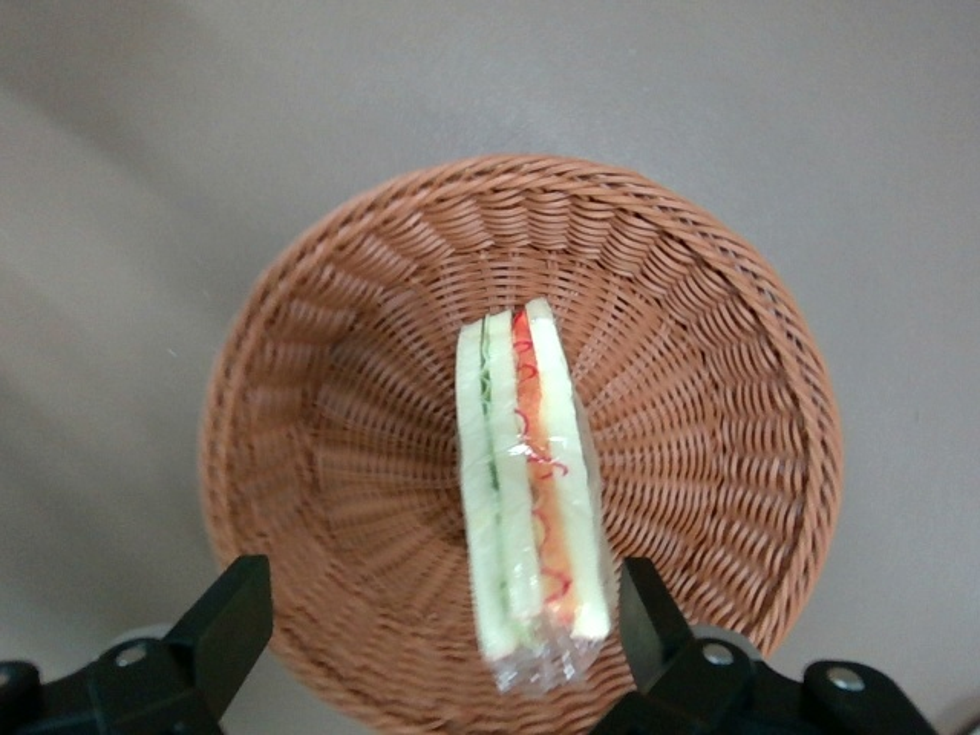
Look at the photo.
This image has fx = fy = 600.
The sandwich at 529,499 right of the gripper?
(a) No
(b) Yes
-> b
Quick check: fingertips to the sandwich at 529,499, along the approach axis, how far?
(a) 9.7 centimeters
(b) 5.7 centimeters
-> b
